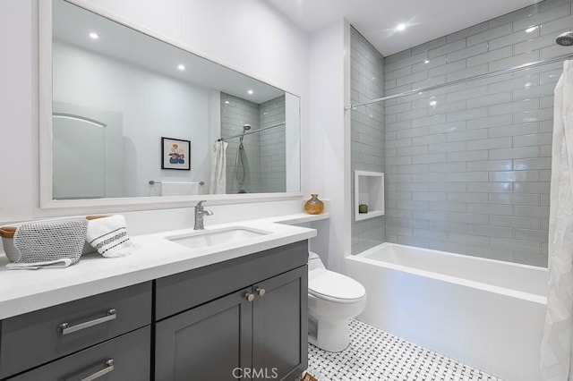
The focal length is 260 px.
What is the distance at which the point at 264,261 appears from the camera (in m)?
1.25

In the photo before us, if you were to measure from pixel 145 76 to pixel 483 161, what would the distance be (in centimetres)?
286

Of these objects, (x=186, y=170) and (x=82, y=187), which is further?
(x=186, y=170)

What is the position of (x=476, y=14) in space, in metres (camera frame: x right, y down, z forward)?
(1.71, -1.58, 2.31)

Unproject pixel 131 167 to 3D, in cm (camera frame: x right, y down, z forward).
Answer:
(-83, -12, 138)

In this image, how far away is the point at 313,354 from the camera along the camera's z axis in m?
1.81

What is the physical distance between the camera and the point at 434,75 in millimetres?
2709

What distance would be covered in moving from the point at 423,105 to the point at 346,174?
4.25 ft

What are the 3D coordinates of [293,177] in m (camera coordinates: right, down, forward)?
(0.06, -0.12, 2.37)

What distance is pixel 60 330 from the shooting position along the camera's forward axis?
70 centimetres

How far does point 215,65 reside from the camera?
1.76 metres

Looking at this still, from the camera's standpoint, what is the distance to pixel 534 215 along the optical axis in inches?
86.9

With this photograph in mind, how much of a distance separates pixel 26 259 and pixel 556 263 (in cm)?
239

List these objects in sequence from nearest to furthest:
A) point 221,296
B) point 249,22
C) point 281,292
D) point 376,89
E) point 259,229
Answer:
1. point 221,296
2. point 281,292
3. point 259,229
4. point 249,22
5. point 376,89

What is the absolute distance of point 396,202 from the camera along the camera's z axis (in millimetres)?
2973

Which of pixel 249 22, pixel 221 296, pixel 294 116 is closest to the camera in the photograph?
pixel 221 296

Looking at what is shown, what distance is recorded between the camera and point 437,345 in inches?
71.8

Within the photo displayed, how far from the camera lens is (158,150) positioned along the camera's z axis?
1488 mm

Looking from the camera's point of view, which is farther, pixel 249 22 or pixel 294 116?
pixel 294 116

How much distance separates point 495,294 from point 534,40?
2164mm

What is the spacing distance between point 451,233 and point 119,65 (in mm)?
3058

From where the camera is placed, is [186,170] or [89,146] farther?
[186,170]

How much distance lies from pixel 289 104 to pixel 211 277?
1751mm
